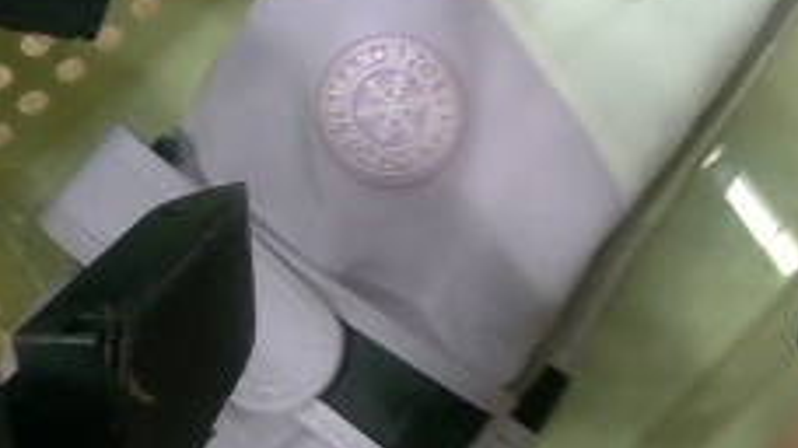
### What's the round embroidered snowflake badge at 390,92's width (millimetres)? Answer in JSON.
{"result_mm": 28}

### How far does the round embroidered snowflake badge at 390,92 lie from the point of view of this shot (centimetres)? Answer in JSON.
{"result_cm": 15.4}

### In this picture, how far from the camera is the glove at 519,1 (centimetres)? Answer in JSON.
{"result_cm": 16.0}

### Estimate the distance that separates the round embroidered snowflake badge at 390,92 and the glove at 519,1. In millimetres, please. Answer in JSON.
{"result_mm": 34}

